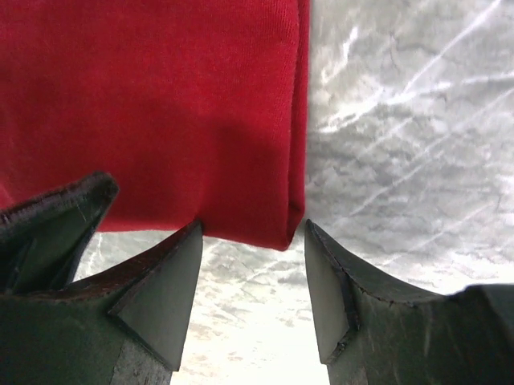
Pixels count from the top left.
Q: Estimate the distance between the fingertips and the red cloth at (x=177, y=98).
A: About 67 mm.
